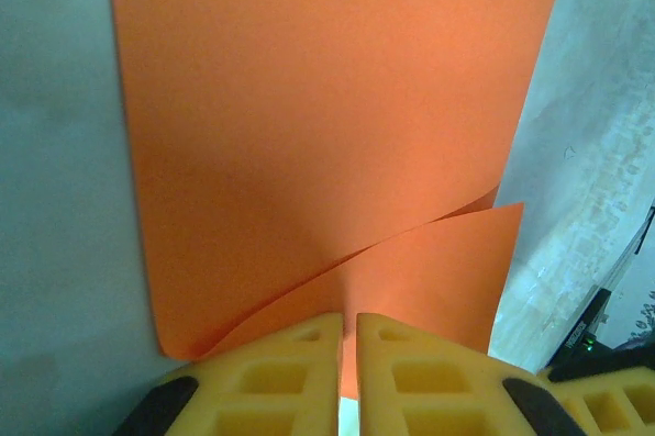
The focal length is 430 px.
| fingertip-to-orange sheet @ (325, 63) distance | 2.3 in |
